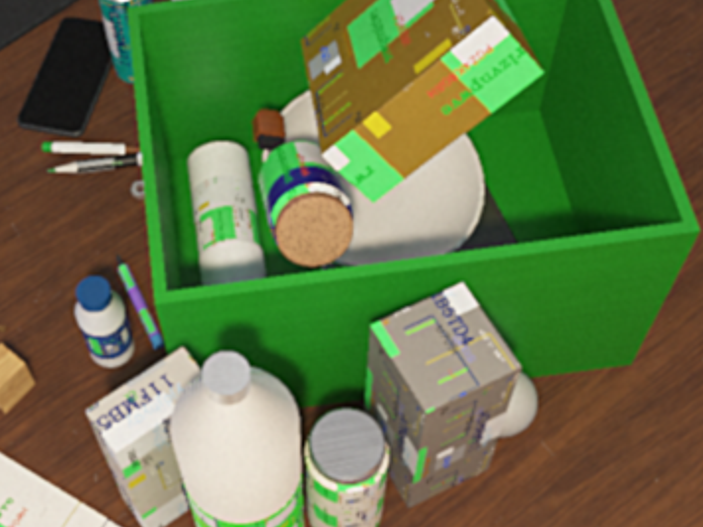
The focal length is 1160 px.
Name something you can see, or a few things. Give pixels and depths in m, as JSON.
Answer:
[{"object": "plug", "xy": [269, 129], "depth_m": 1.004}, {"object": "box", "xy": [439, 391], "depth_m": 0.835}]

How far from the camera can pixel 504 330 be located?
0.975 metres

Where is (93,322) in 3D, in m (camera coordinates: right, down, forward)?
(-0.224, 0.052, 0.992)

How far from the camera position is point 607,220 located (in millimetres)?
1056

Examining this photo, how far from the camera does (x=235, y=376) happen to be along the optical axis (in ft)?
2.347

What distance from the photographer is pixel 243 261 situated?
1.051 m

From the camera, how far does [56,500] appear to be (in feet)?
3.249

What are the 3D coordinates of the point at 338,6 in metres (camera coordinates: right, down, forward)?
(-0.012, -0.226, 1.034)

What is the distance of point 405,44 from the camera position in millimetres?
890

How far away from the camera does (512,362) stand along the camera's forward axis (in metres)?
0.848

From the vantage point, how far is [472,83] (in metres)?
0.852
